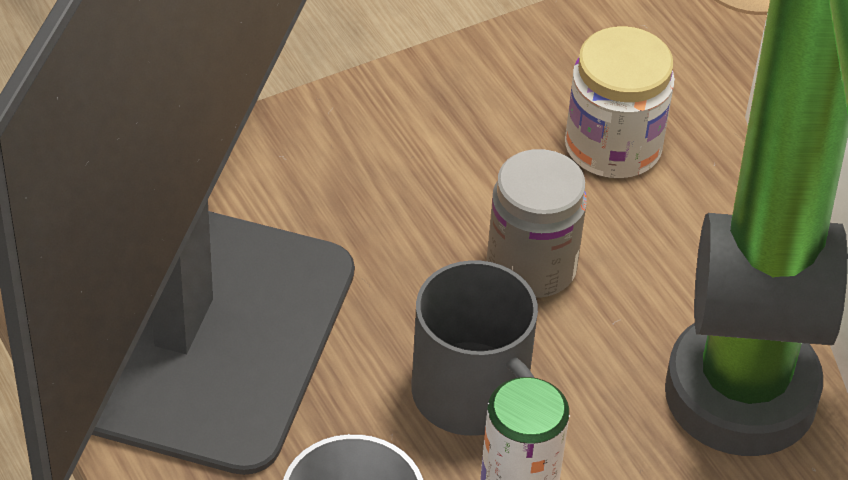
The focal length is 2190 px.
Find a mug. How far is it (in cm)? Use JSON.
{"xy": [471, 323], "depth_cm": 159.6}
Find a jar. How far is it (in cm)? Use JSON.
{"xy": [538, 219], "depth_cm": 157.8}
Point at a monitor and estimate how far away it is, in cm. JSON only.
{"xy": [135, 218], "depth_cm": 134.7}
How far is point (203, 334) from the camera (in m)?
1.60
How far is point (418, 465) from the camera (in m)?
1.54
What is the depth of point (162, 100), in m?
1.34
